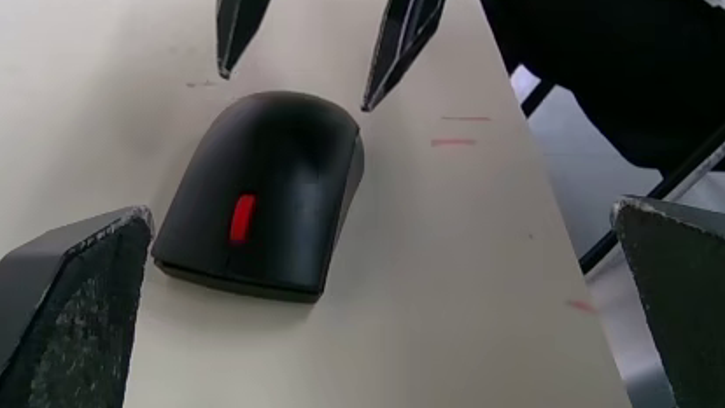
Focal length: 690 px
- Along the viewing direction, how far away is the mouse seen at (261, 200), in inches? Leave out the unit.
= 9.1
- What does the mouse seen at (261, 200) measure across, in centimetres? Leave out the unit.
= 6.1
